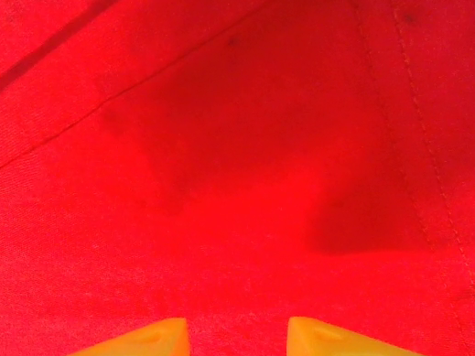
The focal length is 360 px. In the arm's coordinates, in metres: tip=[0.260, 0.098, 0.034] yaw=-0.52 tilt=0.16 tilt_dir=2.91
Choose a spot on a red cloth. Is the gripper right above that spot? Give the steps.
Red cloth: pixel (236, 157)
Where the gripper would land: (248, 272)
Gap right in the picture ≈ -0.004 m
Gap up in the picture ≈ 0.039 m
Picture right, in the arm's axes = (cos(yaw), sin(yaw)) = (cos(-0.52), sin(-0.52)) = (0.868, -0.497)
Picture up, in the arm's axes = (-sin(yaw), cos(yaw)) = (0.497, 0.868)
Move = gap right · picture right + gap up · picture up = -0.004 · (0.868, -0.497) + 0.039 · (0.497, 0.868) = (0.016, 0.036) m
Target = tip + move = (0.260, 0.098) + (0.016, 0.036) = (0.276, 0.134) m
Distance to move = √(0.016² + 0.036²) = 0.039 m
Lined up (within 0.02 m)? 0.039 ≥ 0.02, so no
